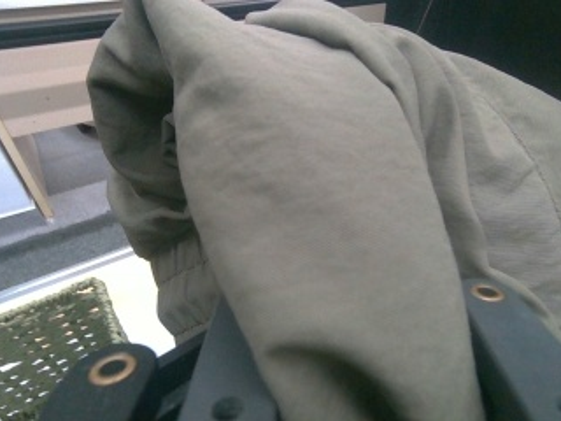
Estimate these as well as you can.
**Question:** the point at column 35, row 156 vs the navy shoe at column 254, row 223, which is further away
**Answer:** Can't see any navy shoe

